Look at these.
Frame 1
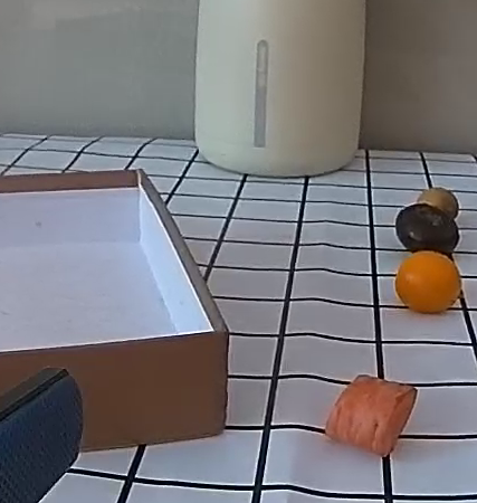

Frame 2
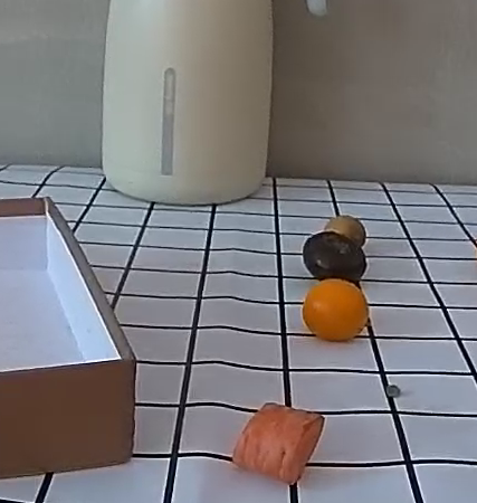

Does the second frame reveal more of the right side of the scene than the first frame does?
yes
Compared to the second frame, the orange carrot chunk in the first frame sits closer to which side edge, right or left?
right
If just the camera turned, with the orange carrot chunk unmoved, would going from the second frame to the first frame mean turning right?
no
